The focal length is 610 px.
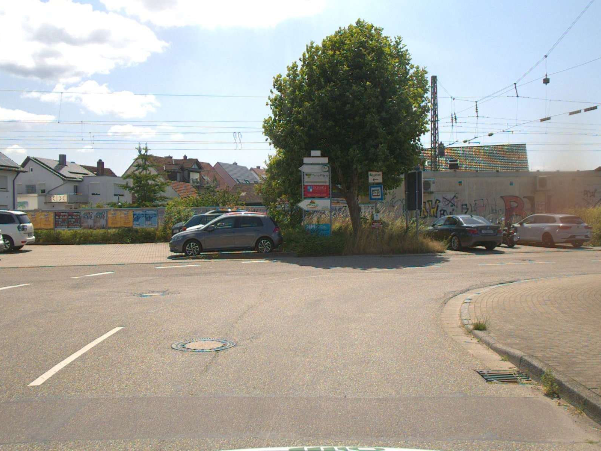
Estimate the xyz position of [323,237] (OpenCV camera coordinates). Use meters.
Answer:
(0.87, 0.44, 23.18)

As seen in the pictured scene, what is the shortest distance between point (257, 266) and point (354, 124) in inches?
301

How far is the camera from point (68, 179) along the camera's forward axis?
73229 mm

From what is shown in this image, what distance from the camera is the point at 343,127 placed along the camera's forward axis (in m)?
24.8

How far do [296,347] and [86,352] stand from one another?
2.47 m

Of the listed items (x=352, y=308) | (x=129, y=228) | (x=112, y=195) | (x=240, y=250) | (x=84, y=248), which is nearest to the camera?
(x=352, y=308)

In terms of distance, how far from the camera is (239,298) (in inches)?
468

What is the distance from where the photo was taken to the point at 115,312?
34.5ft

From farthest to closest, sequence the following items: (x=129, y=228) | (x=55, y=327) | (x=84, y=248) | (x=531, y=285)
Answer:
(x=129, y=228), (x=84, y=248), (x=531, y=285), (x=55, y=327)

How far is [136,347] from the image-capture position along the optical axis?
24.1 feet

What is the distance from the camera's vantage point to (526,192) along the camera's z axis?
33.1 meters

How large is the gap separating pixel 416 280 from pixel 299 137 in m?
9.80

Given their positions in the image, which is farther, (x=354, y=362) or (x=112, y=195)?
(x=112, y=195)

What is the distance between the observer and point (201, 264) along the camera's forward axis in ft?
67.1

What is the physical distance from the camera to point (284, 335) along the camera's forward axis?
8.18 m

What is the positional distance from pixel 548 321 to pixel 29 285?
478 inches

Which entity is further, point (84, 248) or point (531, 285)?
point (84, 248)

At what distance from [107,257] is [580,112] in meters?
25.5

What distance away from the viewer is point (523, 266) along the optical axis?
62.9ft

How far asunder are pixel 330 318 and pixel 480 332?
2.42 m

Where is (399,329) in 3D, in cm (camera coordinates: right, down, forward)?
(141, 140, 863)

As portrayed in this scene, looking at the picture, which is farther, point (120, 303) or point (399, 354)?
point (120, 303)

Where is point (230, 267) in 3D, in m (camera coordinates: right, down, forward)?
(-2.22, 1.27, 19.22)
